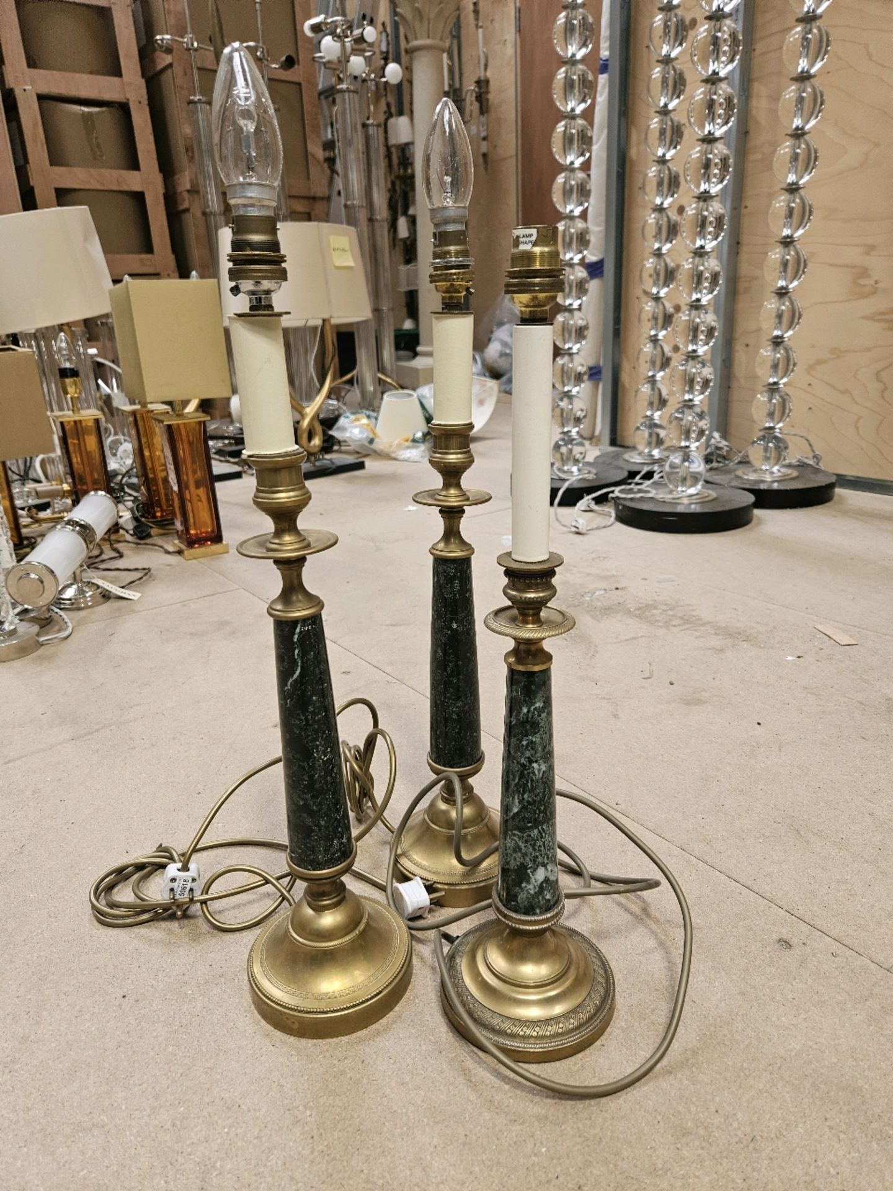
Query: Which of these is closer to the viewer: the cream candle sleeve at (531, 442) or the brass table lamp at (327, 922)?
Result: The cream candle sleeve is nearer the lens.
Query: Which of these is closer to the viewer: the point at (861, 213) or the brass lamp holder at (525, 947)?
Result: The brass lamp holder at (525, 947) is nearer the lens.
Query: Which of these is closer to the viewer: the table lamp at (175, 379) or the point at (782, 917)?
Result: The point at (782, 917) is nearer the lens.
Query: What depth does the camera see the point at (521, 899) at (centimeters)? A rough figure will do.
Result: Roughly 62 centimetres.
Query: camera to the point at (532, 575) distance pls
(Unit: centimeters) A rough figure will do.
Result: Roughly 56 centimetres from the viewpoint.
